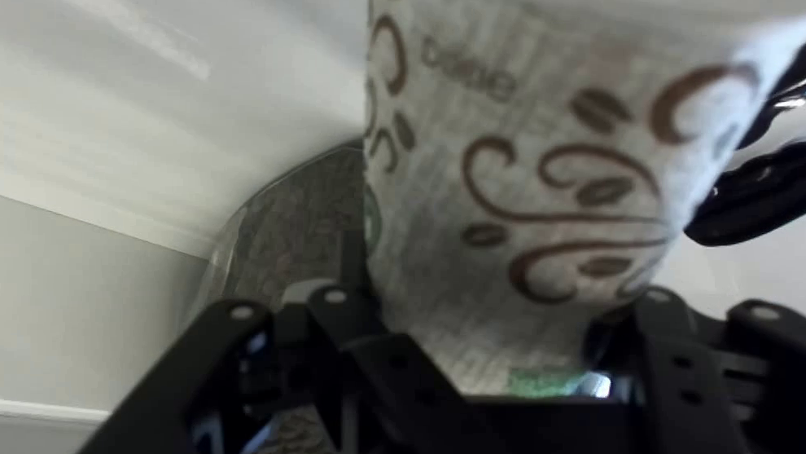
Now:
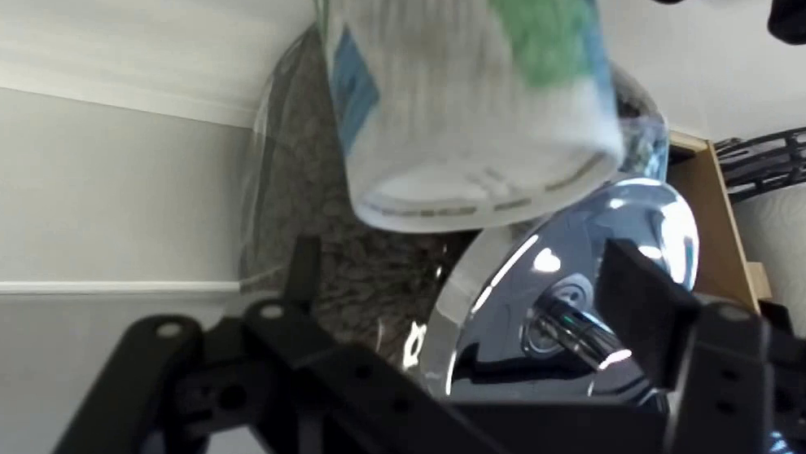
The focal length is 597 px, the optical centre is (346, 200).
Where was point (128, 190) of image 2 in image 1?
[66, 306]
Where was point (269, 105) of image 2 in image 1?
[237, 240]
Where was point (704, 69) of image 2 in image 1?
hidden
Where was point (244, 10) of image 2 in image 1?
[231, 145]
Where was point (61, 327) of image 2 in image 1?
out of view
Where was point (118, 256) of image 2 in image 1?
[40, 377]
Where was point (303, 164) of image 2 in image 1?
[268, 300]
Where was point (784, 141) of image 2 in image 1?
hidden
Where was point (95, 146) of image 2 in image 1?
[41, 255]
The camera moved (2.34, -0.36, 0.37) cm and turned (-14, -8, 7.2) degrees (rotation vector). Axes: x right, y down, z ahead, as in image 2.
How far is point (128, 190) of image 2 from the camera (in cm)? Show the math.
Same point in image 1: (66, 306)
Lens distortion: small
Corrected for the turn = (66, 306) rotated by (14, 8, -7.2) degrees = (172, 184)
Disparity in x = 172 − 128 = 44 px
Pixels from centre = 172 − 346 = -174 px
Depth = (focal length × move right − pixels from centre × move ahead) ÷ disparity = (597 × 2.34 − (-174) × 0.37) ÷ 44 = (1396.98 − (-64.38)) ÷ 44 = 1461.36 ÷ 44 = 33.2 cm
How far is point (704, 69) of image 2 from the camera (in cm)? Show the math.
Same point in image 1: hidden, so can't triangulate
Depth by eye ≈ 37.8 cm
